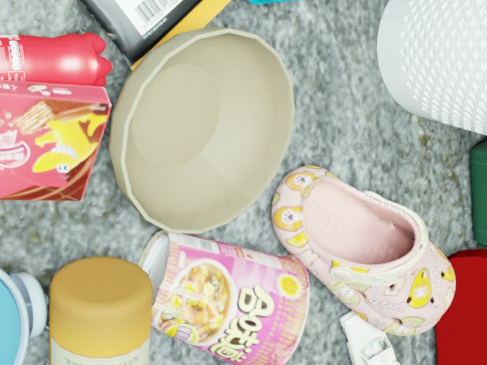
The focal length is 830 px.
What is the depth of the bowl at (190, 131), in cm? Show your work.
Edges: (202, 29), (201, 233)
Physical size ≈ 14.8 cm
Size in the image = √((202 − 201)² + (233 − 29)²) = 204 px
Depth = focal length × physical size / size in the image = 830 × 14.8 / 204 = 60.2 cm
